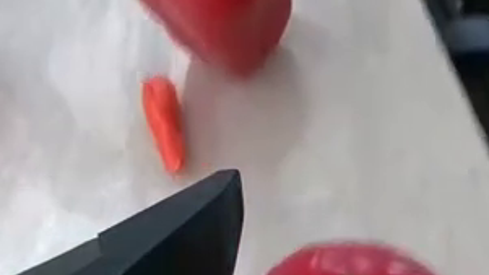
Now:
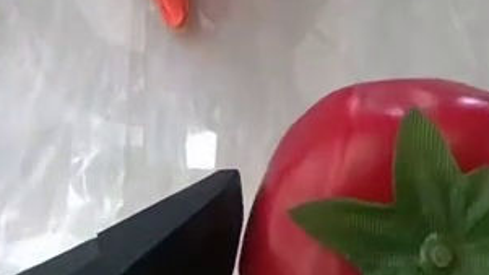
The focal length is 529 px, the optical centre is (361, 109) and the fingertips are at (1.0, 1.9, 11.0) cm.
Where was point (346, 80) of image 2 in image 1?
[311, 226]
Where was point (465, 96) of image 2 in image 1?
[394, 262]
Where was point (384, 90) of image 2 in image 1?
[336, 253]
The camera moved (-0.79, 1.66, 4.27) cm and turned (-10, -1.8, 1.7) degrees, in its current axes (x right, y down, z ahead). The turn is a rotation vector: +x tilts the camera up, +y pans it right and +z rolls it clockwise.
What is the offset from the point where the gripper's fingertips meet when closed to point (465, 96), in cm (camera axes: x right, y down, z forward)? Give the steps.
In image 1: (394, 262)
Lens distortion: small
Without the rotation = (394, 262) rotated by (10, 1.8, -1.7) degrees = (412, 165)
Parallax in y = 165 − 96 = 69 px
Pixels from centre = 165 − 109 = 56 px
Depth = (focal length × move down − pixels from centre × move ahead) / parallax = (529 × 1.66 − 56 × 4.27) / 69 = (878.14 − 239.12) / 69 = 639.02 / 69 = 9.3 cm
Right of the camera = (x − centre x) × depth / focal length = (465 − 361) × 9.3 / 529 = 1.8 cm
Down from the camera = (y − centre y) × depth / focal length = (96 − 109) × 9.3 / 529 = -0.2 cm
Offset = (right, down, depth) − fingertips = (1.8, -0.2, 9.3) − (1.0, 1.9, 11.0) = (0.8, -2.1, -1.7) cm
Between the fingers? no
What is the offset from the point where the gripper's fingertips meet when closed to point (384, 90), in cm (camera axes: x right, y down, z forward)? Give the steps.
In image 1: (336, 253)
Lens distortion: small
Without the rotation = (336, 253) rotated by (10, 1.8, -1.7) degrees = (356, 158)
Parallax in y = 158 − 90 = 68 px
Pixels from centre = 158 − 109 = 49 px
Depth = (focal length × move down − pixels from centre × move ahead) / parallax = (529 × 1.66 − 49 × 4.27) / 68 = (878.14 − 209.23) / 68 = 668.91 / 68 = 9.8 cm
Right of the camera = (x − centre x) × depth / focal length = (384 − 361) × 9.8 / 529 = 0.4 cm
Down from the camera = (y − centre y) × depth / focal length = (90 − 109) × 9.8 / 529 = -0.4 cm
Offset = (right, down, depth) − fingertips = (0.4, -0.4, 9.8) − (1.0, 1.9, 11.0) = (-0.6, -2.3, -1.2) cm
Between the fingers? no
